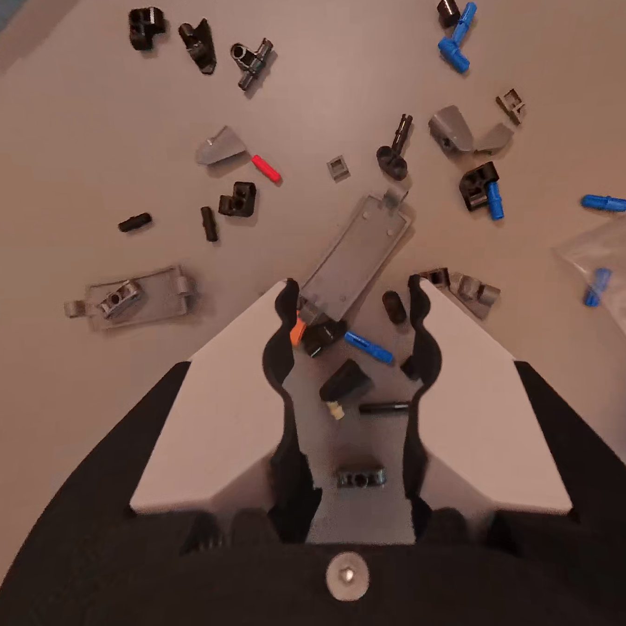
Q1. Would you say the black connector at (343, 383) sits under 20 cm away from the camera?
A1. yes

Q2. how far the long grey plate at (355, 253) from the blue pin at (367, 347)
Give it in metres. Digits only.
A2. 0.043

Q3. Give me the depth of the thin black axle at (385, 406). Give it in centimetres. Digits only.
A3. 16.6

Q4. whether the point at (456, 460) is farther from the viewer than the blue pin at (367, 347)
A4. no

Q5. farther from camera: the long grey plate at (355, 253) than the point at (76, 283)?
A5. no

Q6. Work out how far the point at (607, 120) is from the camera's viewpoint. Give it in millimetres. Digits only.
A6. 142

